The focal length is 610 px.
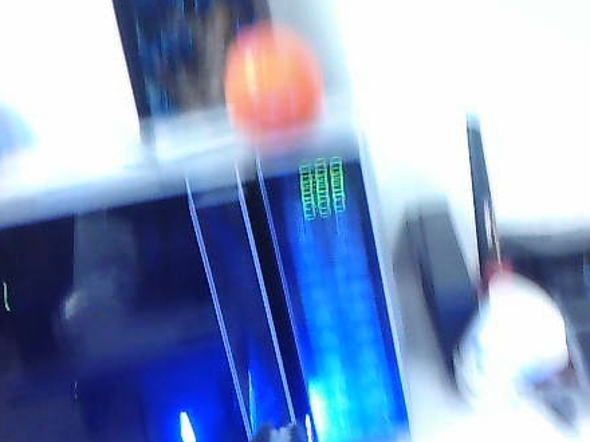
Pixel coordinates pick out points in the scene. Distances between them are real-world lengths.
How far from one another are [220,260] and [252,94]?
12.5cm

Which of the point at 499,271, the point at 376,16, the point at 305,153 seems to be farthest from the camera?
the point at 376,16

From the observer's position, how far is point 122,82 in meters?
1.057

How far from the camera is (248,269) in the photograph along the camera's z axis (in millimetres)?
458

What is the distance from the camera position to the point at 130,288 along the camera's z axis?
487 millimetres

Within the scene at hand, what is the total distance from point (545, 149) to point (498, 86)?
11.4 cm

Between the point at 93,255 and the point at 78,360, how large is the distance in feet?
0.322

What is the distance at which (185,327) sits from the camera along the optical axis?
487 millimetres

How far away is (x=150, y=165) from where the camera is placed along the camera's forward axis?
521 millimetres

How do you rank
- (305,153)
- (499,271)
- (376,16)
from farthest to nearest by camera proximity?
(376,16) > (499,271) > (305,153)

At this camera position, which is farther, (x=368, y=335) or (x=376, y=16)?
(x=376, y=16)

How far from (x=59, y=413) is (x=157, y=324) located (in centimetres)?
13.2

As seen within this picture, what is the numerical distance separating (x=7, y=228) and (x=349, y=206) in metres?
0.266

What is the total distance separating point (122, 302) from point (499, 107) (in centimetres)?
57.9

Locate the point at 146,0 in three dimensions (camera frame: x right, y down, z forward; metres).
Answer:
(-0.221, -0.330, 0.920)

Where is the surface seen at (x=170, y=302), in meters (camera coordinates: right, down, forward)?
(-0.096, 0.063, 0.483)

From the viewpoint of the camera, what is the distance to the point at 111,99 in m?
1.067

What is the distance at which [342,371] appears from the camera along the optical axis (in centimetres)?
47.9

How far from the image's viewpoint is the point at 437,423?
523 mm

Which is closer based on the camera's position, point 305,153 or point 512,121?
point 305,153

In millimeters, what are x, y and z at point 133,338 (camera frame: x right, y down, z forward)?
(-129, 94, 503)

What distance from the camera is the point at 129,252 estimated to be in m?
0.478
